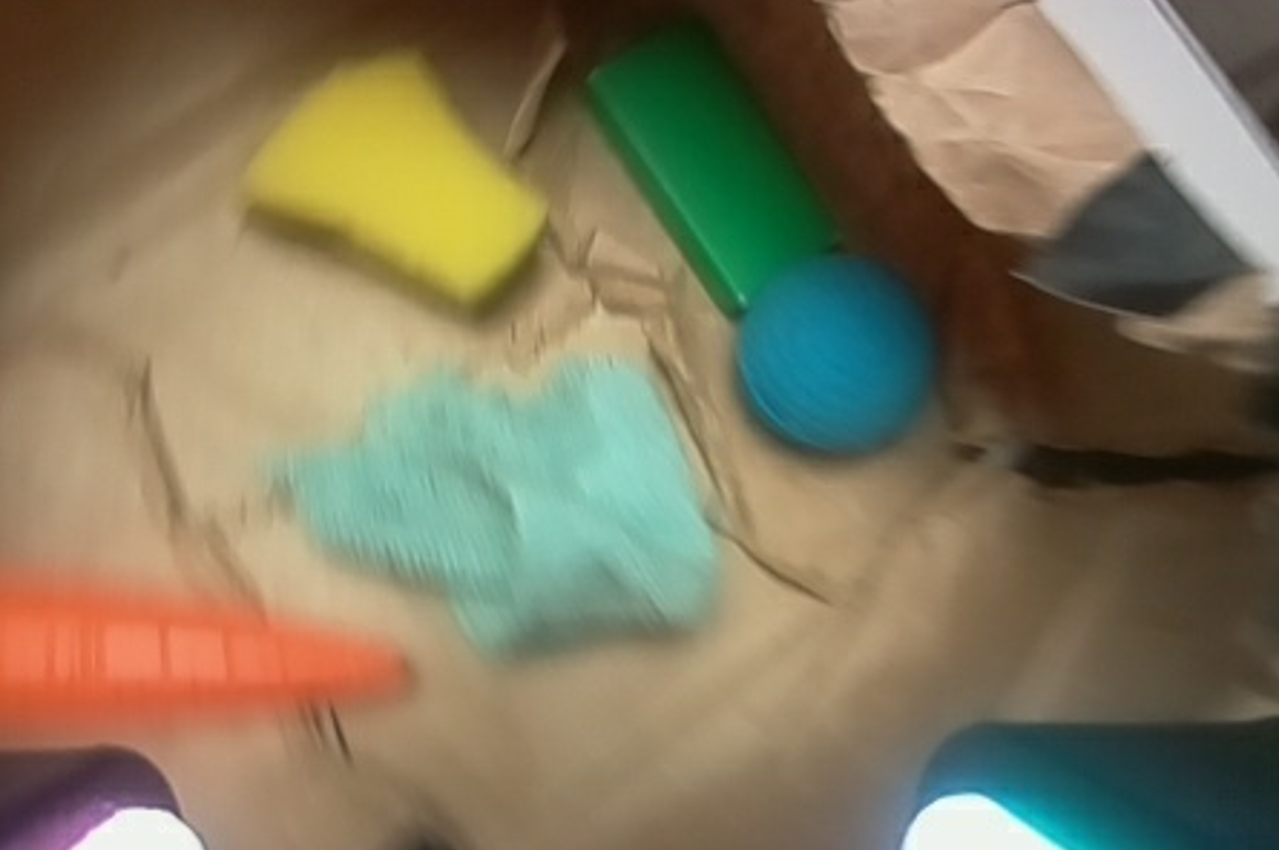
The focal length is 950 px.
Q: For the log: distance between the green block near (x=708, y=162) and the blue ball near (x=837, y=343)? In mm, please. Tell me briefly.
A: About 51 mm, straight-line.
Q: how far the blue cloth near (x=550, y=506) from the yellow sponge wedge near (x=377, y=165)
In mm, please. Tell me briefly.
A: Close to 78 mm.
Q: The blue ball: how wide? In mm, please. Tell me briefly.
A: Around 39 mm, I'd say.
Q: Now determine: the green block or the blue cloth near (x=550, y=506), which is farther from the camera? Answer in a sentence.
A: The green block is farther.
